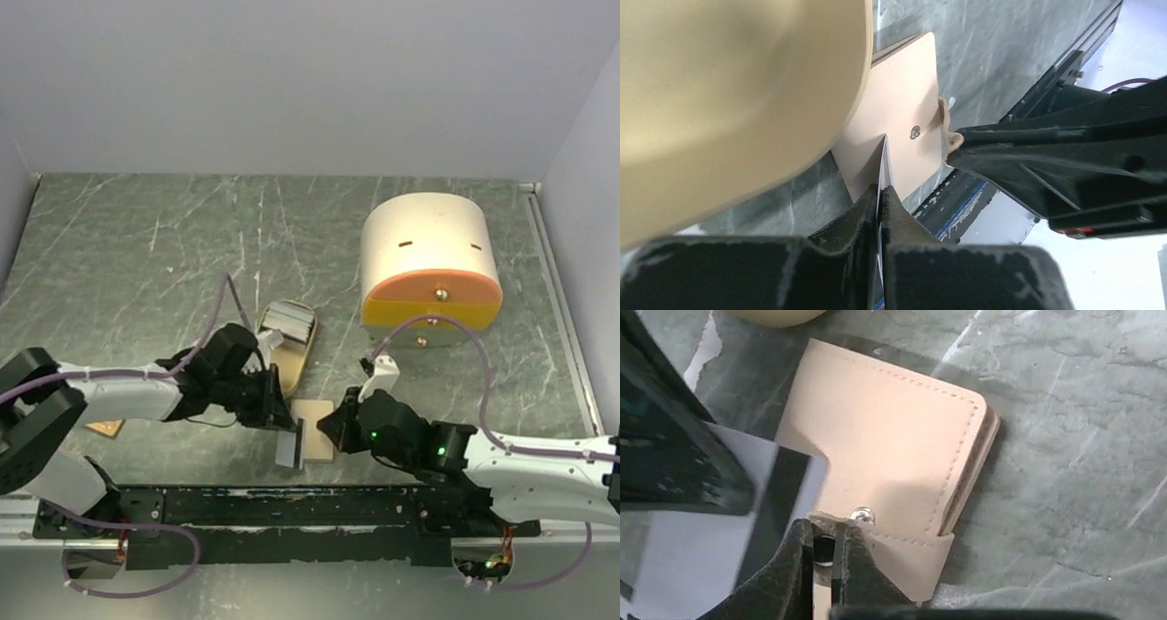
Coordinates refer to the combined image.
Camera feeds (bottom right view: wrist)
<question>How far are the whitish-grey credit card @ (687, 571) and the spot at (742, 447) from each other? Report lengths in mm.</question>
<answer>54mm</answer>
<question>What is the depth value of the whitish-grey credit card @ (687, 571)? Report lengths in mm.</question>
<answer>185mm</answer>
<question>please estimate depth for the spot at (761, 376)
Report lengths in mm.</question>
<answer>214mm</answer>
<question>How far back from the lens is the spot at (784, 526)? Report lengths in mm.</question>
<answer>185mm</answer>
